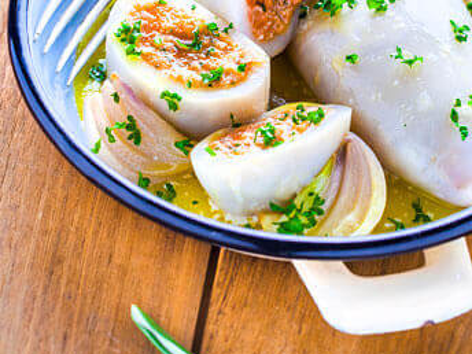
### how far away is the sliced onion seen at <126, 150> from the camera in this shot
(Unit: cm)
About 36.8 cm from the camera.

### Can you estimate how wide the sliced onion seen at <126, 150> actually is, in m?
Looks like 0.020 m.

